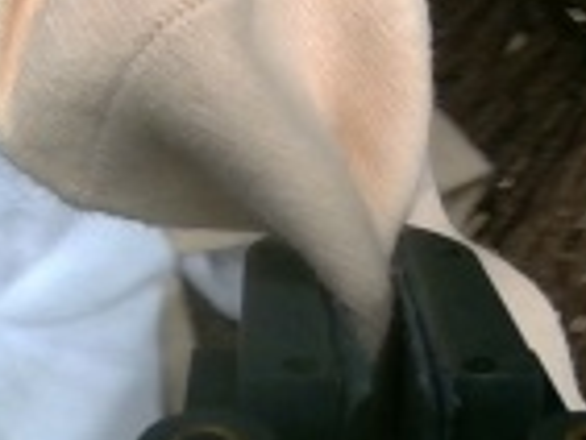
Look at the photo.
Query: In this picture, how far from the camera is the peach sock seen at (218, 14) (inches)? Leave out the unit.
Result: 3.0
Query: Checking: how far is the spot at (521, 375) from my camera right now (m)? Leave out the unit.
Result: 0.073
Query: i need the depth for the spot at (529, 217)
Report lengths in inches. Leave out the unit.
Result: 9.5
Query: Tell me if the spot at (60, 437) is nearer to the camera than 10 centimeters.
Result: nope
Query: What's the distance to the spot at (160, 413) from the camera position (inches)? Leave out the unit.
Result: 8.8
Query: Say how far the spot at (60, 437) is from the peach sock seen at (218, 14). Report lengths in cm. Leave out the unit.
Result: 16.0
